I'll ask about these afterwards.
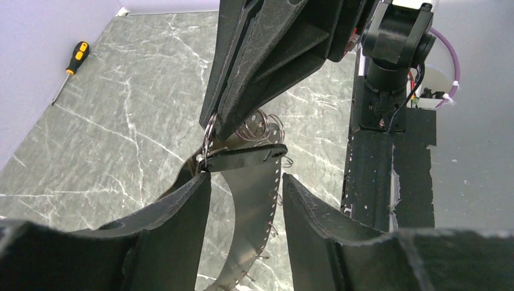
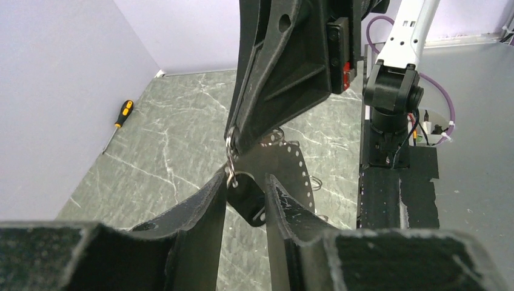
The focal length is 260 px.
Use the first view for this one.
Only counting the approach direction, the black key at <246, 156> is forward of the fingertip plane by 1.3 centimeters.
